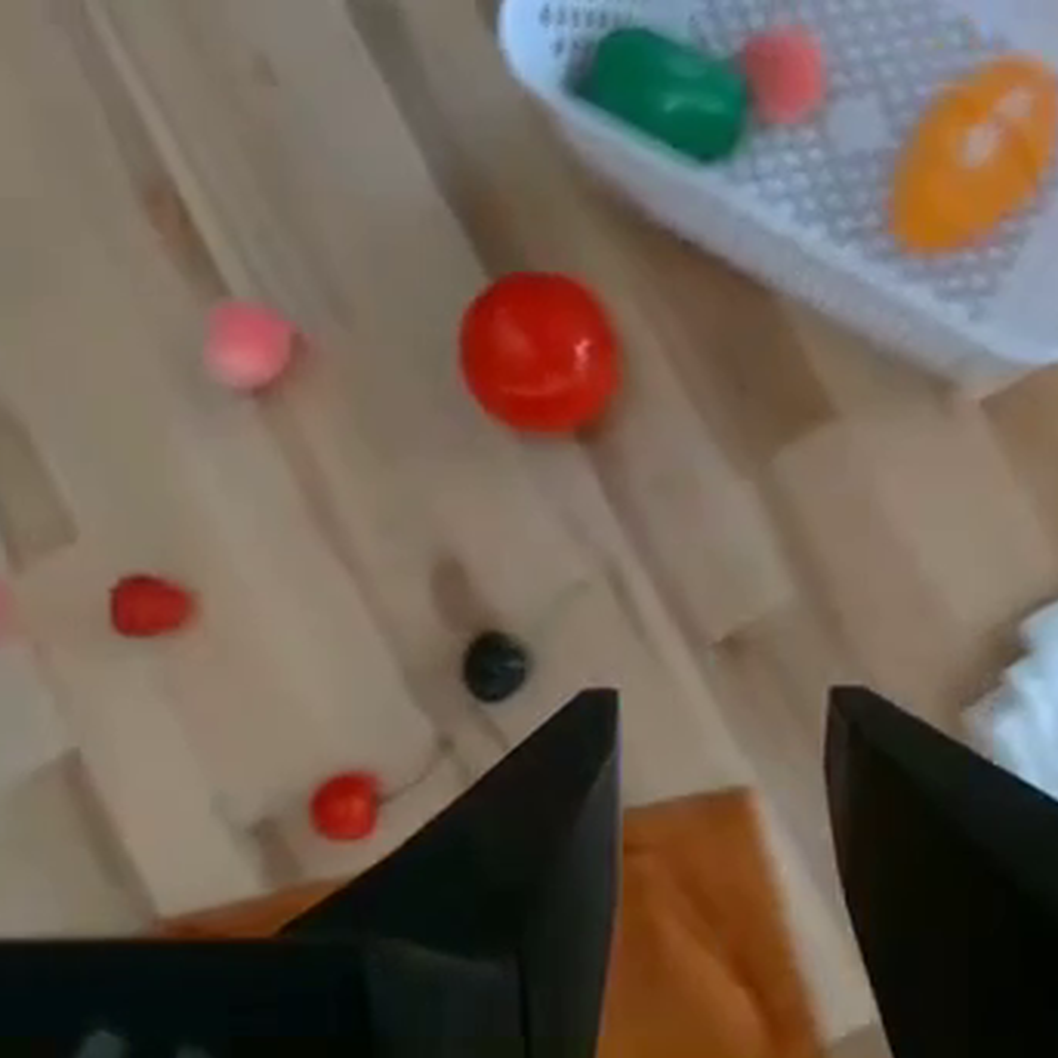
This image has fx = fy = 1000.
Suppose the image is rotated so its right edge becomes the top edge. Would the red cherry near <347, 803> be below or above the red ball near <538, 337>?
below

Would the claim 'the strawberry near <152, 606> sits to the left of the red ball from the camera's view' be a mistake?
no

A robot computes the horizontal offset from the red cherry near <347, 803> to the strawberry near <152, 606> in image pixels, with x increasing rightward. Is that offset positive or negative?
negative

